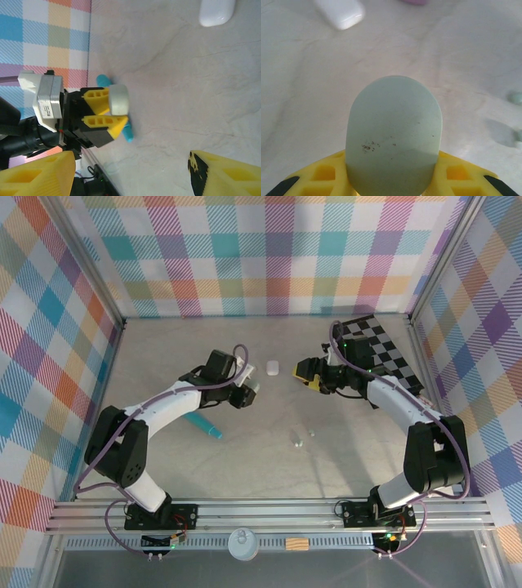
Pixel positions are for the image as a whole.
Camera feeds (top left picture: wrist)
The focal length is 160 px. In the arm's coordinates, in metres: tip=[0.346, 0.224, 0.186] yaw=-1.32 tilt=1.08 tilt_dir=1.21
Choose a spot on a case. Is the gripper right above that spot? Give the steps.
Case: at (118, 98)
Where the gripper would land: (255, 133)
Gap right in the picture ≈ -0.113 m
Gap up in the picture ≈ 0.043 m
Picture right, in the arm's axes = (cos(yaw), sin(yaw)) = (cos(-1.32), sin(-1.32)) = (0.248, -0.969)
Picture up, in the arm's axes = (-sin(yaw), cos(yaw)) = (0.969, 0.248)
Move = gap right × picture right + gap up × picture up = -0.113 × (0.248, -0.969) + 0.043 × (0.969, 0.248) = (0.014, 0.120) m
Target = tip + move = (0.346, 0.224) + (0.014, 0.120) = (0.360, 0.344) m
Length of the move = √(0.014² + 0.120²) = 0.121 m
Lined up (within 0.02 m)? 0.121 ≥ 0.02, so no
